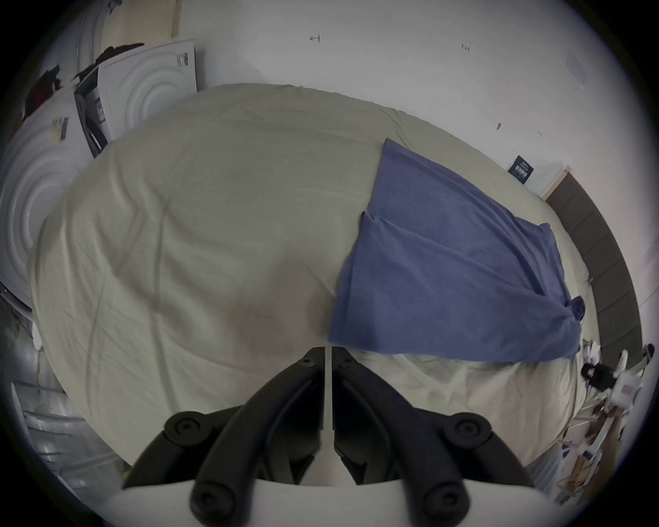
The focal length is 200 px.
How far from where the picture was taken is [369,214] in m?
0.214

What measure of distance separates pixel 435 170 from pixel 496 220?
15.2 cm

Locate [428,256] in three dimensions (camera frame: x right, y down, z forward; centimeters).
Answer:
(11.2, -0.9, 20.2)

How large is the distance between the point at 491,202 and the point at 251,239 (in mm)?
443

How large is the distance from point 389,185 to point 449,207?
0.108m

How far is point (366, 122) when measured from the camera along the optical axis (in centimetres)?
40.4

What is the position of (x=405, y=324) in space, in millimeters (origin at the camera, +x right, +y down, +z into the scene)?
(68, 54, 161)

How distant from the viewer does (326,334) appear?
14.6cm

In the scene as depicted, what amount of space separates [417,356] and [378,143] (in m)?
0.372

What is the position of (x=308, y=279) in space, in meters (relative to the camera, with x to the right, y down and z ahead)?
(-0.018, 0.013, 0.165)

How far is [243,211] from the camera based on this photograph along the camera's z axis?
0.189 metres

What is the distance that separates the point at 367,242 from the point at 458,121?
1024 mm

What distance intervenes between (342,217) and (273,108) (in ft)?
1.345

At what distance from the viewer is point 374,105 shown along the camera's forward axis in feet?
1.917

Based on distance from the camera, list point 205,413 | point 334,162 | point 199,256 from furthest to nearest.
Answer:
1. point 334,162
2. point 199,256
3. point 205,413

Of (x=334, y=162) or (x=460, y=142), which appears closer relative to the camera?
(x=334, y=162)

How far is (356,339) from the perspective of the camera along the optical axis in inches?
5.81

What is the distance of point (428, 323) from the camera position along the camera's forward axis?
166 mm

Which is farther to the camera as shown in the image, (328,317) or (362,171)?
(362,171)

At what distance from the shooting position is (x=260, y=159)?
0.789 feet

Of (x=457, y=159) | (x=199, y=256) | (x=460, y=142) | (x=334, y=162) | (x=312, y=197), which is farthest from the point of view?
(x=460, y=142)

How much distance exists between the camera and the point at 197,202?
0.185m

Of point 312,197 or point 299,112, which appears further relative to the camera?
point 299,112
